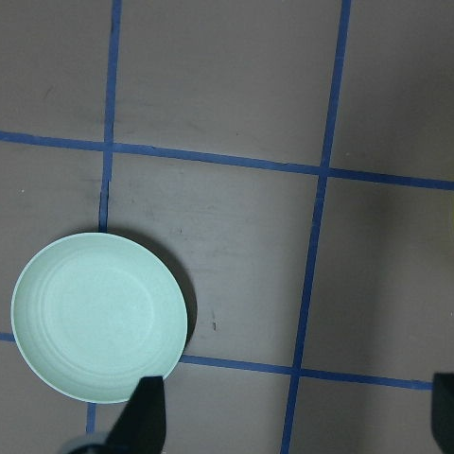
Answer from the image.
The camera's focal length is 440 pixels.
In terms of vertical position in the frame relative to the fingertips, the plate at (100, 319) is further up.
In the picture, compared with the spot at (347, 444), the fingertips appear higher.
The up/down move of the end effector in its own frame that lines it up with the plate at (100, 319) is 8 centimetres down.
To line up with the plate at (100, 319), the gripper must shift left.
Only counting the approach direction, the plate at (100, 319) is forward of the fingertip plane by 34 centimetres.
